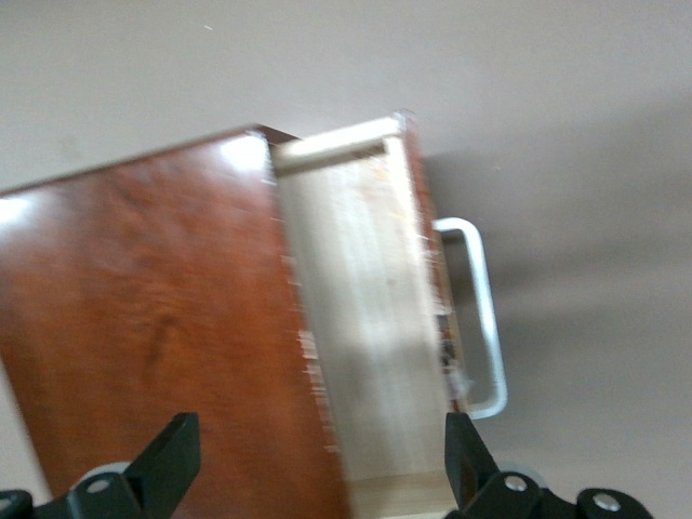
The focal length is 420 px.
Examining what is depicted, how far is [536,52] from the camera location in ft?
1.366

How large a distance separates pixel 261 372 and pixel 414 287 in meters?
0.133

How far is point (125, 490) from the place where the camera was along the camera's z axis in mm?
102

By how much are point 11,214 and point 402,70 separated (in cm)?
37.4

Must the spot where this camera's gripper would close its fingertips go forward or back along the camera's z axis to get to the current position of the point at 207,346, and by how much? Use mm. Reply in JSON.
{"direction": "forward", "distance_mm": 139}

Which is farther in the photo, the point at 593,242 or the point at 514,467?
the point at 514,467

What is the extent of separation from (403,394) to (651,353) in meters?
0.306

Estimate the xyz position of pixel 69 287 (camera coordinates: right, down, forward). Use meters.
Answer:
(-0.210, 0.017, 0.311)

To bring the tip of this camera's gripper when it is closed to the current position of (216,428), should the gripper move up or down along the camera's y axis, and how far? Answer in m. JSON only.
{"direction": "down", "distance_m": 0.062}

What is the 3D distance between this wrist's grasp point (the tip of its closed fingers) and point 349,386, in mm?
194

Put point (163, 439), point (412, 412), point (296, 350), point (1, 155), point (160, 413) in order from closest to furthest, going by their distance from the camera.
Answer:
point (163, 439), point (296, 350), point (160, 413), point (412, 412), point (1, 155)

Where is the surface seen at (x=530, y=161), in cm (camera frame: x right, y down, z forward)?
(19.0, -10.8, 43.7)

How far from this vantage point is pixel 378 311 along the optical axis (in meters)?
0.339

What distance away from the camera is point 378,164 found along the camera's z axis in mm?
319

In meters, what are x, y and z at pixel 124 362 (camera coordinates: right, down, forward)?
(-0.171, 0.075, 0.317)

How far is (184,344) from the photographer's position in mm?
306

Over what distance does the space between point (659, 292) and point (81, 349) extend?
1.811ft

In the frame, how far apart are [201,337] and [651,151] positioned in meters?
0.458

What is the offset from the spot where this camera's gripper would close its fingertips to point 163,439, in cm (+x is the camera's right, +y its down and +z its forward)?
(-4.7, -0.8, -3.7)

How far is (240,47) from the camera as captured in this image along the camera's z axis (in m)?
0.462

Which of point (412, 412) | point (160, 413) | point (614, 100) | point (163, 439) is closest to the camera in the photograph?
point (163, 439)

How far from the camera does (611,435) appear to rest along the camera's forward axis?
0.481 meters

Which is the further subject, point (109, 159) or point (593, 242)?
point (109, 159)

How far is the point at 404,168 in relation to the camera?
0.977 ft

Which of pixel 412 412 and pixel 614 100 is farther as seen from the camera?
pixel 614 100

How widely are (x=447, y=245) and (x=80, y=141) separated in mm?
463

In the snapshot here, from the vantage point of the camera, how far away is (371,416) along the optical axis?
35.7 centimetres
